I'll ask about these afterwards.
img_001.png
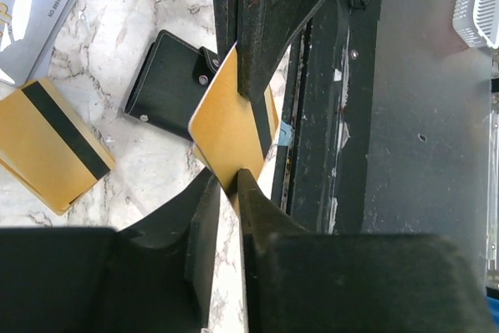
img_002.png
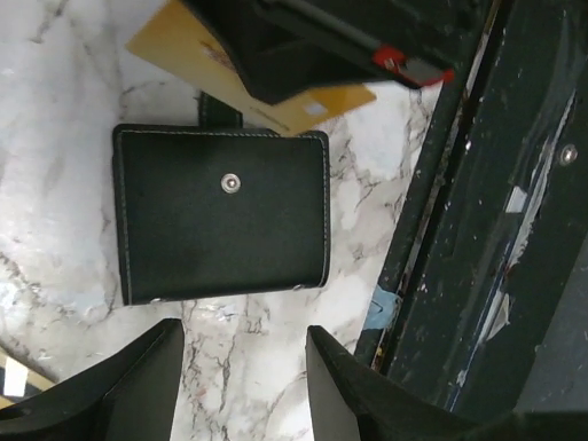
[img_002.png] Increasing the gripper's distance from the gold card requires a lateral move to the right.
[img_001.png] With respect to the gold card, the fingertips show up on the right side of the frame.
